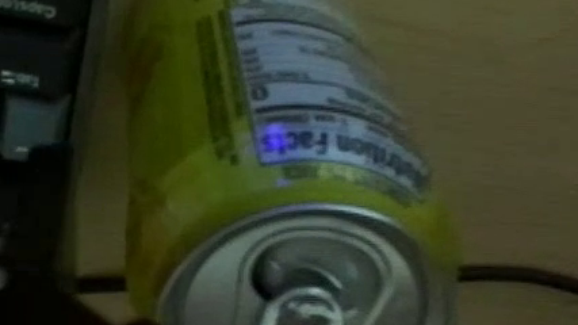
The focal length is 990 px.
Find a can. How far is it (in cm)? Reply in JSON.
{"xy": [293, 236], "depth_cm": 18.2}
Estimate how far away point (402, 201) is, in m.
0.18
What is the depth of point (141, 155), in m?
0.21
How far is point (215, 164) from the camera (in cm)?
18.9
